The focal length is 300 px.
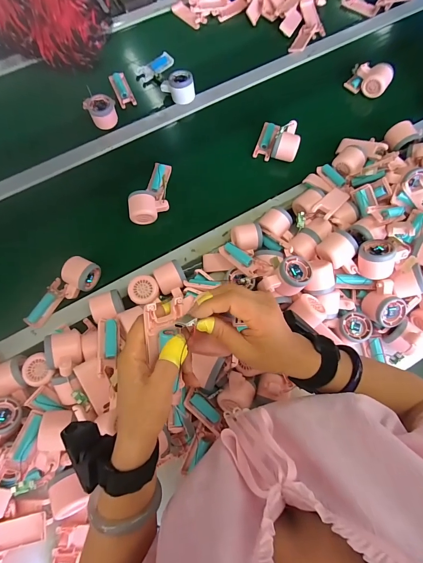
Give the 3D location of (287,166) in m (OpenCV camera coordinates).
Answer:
(0.191, -0.290, 0.747)

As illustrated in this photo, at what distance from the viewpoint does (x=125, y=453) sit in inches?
10.74

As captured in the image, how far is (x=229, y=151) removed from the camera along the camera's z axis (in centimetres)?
77.1

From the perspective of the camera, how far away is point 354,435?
249 millimetres

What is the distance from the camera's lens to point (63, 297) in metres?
0.59

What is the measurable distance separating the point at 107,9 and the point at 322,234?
2.882ft

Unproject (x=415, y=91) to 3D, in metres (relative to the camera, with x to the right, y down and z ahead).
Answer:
(0.540, -0.503, 0.784)

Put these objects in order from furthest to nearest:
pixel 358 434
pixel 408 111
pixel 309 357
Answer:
1. pixel 408 111
2. pixel 309 357
3. pixel 358 434

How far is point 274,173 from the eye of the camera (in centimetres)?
76.1

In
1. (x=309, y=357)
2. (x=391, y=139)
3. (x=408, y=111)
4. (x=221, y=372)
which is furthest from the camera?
(x=408, y=111)

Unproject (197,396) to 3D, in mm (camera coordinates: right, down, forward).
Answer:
(-23, 192, 493)

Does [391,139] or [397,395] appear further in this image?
[391,139]

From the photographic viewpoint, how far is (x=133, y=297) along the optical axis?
0.56m

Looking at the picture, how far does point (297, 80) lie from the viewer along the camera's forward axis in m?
0.75

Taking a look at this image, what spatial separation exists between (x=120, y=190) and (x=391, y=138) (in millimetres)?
646

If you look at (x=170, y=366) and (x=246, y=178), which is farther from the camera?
(x=246, y=178)

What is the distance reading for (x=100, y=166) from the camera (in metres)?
0.70

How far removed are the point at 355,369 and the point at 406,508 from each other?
15.3cm

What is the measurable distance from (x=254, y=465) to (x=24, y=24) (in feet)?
3.52

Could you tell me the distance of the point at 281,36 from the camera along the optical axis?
819mm

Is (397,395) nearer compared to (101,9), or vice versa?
(397,395)

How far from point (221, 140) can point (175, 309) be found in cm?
61.1

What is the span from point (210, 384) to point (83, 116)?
2.260 feet
